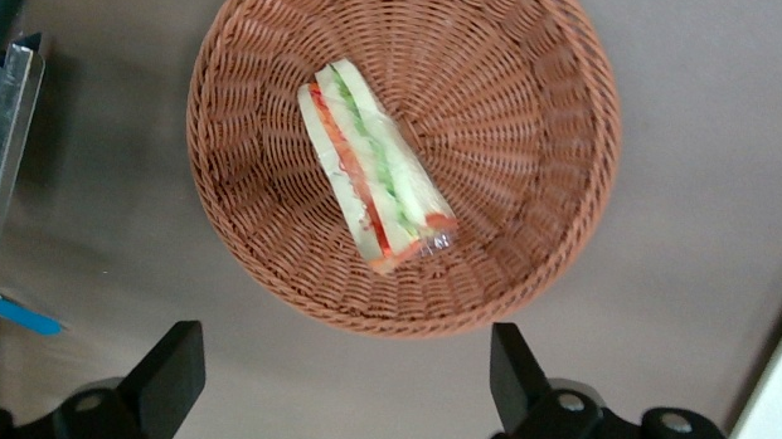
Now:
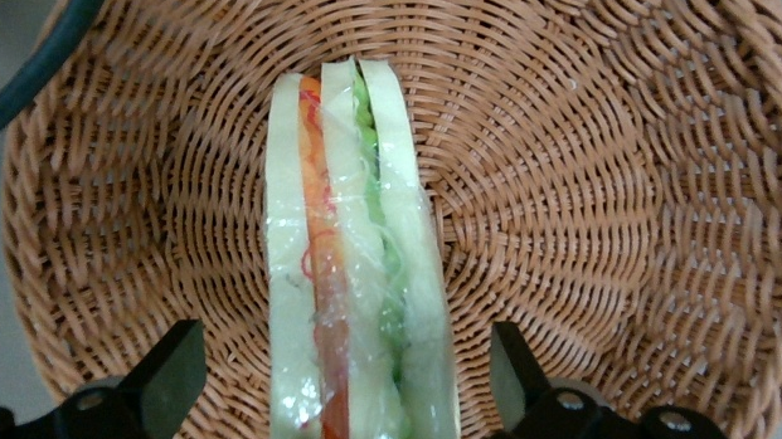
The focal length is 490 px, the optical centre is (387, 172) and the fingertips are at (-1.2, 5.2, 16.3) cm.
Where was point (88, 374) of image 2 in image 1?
[251, 249]
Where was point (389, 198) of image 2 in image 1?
[366, 122]
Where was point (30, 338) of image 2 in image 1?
[222, 236]
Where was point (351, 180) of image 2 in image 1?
[347, 123]
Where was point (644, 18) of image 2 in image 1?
[511, 7]
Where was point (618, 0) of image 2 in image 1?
out of view
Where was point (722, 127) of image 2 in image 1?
[560, 65]
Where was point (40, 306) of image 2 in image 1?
[223, 219]
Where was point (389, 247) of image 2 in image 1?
[372, 143]
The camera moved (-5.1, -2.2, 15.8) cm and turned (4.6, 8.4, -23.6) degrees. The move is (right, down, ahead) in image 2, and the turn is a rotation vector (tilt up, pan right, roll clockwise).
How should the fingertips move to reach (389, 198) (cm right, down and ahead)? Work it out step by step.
In image 1: (366, 122)
Lens distortion: small
Without the rotation = (366, 122) rotated by (-4.6, -8.4, 23.6) degrees = (310, 141)
Disparity in x = 310 - 389 = -79 px
Pixels from centre = 310 - 387 = -77 px
Depth = (focal length * move right - pixels from centre * move ahead) / disparity = (490 * (-5.1) - (-77) * 15.8) / (-79) = (-2499 - (-1216.6)) / (-79) = -1282.4 / (-79) = 16.2 cm
Right of the camera = (x - centre x) * depth / focal length = (389 - 387) * 16.2 / 490 = 0.1 cm
Down from the camera = (y - centre y) * depth / focal length = (198 - 172) * 16.2 / 490 = 0.9 cm
Offset = (right, down, depth) - fingertips = (0.1, 0.9, 16.2) - (-1.2, 5.2, 16.3) = (1.3, -4.3, -0.1) cm
Is that point where the fingertips would close? no
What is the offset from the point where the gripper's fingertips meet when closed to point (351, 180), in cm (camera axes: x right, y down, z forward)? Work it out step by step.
In image 1: (347, 123)
Lens distortion: small
Without the rotation = (347, 123) rotated by (-4.6, -8.4, 23.6) degrees = (291, 134)
Disparity in x = 291 - 351 = -60 px
Pixels from centre = 291 - 387 = -96 px
Depth = (focal length * move right - pixels from centre * move ahead) / disparity = (490 * (-5.1) - (-96) * 15.8) / (-60) = (-2499 - (-1516.8)) / (-60) = -982.2 / (-60) = 16.4 cm
Right of the camera = (x - centre x) * depth / focal length = (351 - 387) * 16.4 / 490 = -1.2 cm
Down from the camera = (y - centre y) * depth / focal length = (180 - 172) * 16.4 / 490 = 0.3 cm
Offset = (right, down, depth) - fingertips = (-1.2, 0.3, 16.4) - (-1.2, 5.2, 16.3) = (0.0, -4.9, 0.1) cm
Is that point where the fingertips would close? no
